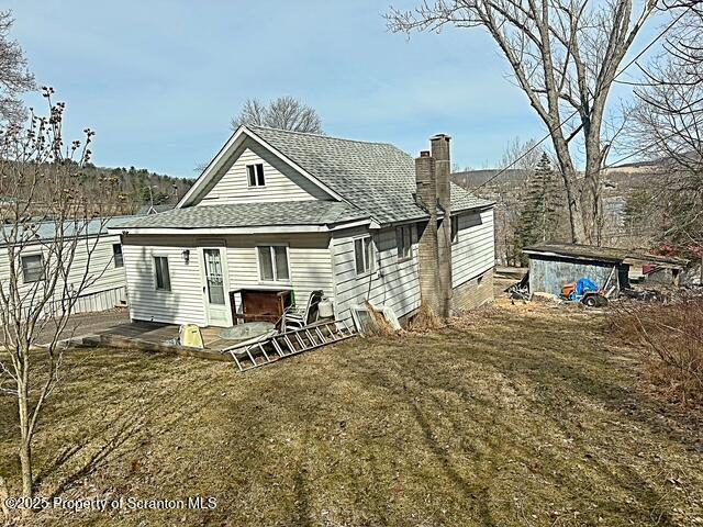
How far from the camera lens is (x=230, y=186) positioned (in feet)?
47.2

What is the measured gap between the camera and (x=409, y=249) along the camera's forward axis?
48.6 feet

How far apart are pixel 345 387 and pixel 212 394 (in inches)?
83.0

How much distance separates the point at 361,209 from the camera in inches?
490

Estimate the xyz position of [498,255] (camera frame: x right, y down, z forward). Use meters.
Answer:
(12.97, -0.73, 42.94)

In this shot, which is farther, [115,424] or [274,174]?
[274,174]

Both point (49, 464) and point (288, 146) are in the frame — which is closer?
point (49, 464)

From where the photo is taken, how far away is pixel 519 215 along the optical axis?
126ft

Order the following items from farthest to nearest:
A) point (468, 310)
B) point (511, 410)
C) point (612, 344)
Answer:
point (468, 310) → point (612, 344) → point (511, 410)

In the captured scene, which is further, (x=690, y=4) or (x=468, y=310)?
(x=468, y=310)

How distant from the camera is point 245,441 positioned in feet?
19.6

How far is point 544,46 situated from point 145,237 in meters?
18.3

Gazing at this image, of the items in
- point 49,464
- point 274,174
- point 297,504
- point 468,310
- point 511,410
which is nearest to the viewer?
point 297,504

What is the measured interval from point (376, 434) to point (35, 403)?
5468mm

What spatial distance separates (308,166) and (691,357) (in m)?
9.59

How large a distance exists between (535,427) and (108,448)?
5.30m

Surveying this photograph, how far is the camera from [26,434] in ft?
15.5

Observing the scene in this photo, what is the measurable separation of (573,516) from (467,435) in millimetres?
1738

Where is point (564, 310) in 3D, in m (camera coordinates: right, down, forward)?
(7.20, 1.58, 16.45)

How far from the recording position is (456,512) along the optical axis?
174 inches

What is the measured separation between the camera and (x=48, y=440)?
6148 millimetres

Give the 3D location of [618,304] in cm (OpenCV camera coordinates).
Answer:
(754, 116, 1369)

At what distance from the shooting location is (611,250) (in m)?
18.9
